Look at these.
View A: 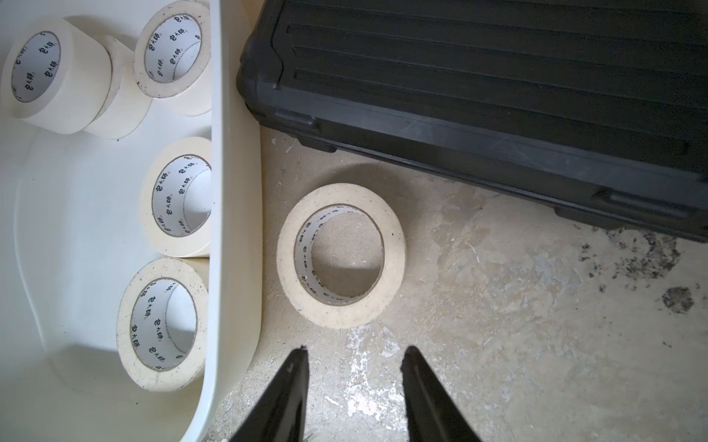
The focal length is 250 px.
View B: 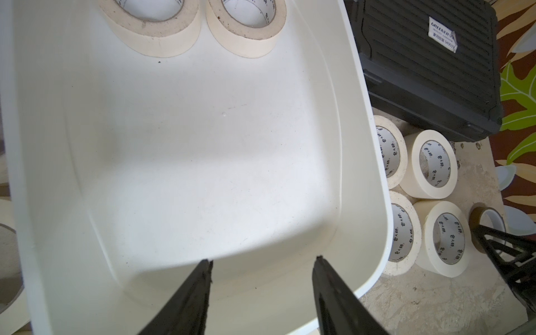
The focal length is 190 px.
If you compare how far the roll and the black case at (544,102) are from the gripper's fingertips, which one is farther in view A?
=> the black case
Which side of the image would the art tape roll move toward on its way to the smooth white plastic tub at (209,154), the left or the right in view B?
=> left
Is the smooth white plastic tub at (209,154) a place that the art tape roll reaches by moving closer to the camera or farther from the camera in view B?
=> closer
